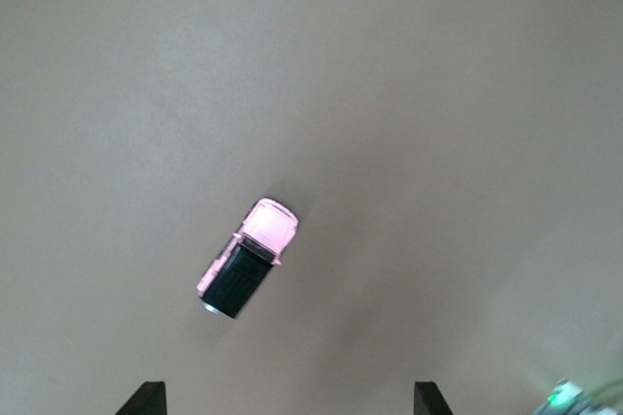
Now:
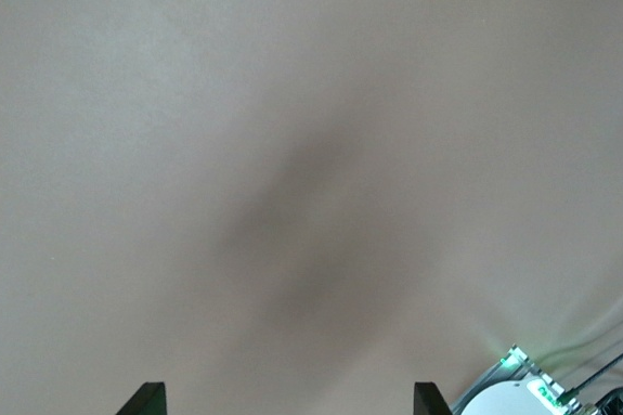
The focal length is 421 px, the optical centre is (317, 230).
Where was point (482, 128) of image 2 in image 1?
[490, 160]
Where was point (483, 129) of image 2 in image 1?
[491, 161]
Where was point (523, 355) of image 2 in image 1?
[576, 391]
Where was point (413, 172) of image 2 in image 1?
[422, 214]
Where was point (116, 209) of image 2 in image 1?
[131, 288]
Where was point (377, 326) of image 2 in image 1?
[407, 375]
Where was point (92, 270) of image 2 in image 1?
[115, 348]
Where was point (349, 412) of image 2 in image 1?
out of view
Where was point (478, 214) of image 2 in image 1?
[499, 247]
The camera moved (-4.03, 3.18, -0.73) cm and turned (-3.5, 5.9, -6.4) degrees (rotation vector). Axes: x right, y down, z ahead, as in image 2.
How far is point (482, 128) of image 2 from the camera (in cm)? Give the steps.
In image 1: (490, 160)
Lens distortion: small
With the camera's turn undone = (490, 160) rotated by (3.5, -5.9, 6.4) degrees = (451, 153)
Parallax in x = 451 - 482 = -31 px
Pixels from centre = 451 - 317 = 134 px
Depth = (focal length × move right - pixels from centre × move ahead) / parallax = (421 × (-4.03) - 134 × (-0.73)) / (-31) = (-1696.63 - (-97.82)) / (-31) = -1598.81 / (-31) = 51.6 cm
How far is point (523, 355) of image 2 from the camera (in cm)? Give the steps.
In image 1: (576, 391)
Lens distortion: small
With the camera's turn undone = (576, 391) rotated by (3.5, -5.9, 6.4) degrees = (499, 378)
Parallax in x = 499 - 523 = -24 px
Pixels from centre = 499 - 317 = 182 px
Depth = (focal length × move right - pixels from centre × move ahead) / parallax = (421 × (-4.03) - 182 × (-0.73)) / (-24) = (-1696.63 - (-132.86)) / (-24) = -1563.77 / (-24) = 65.2 cm
